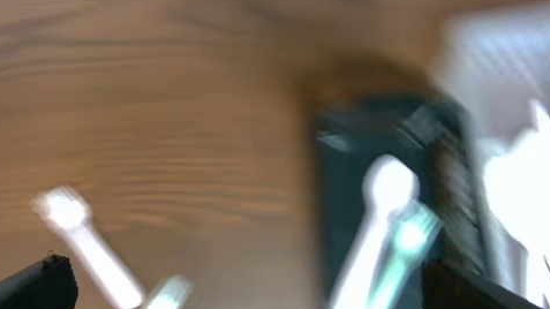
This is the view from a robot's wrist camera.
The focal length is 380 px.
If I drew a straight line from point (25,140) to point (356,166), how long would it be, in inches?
15.1 in
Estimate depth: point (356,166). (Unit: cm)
39.2 cm
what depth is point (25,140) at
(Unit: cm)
42.4 cm
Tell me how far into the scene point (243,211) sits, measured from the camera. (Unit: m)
0.396 m
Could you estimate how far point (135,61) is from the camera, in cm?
43.2 cm
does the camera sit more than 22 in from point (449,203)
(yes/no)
no
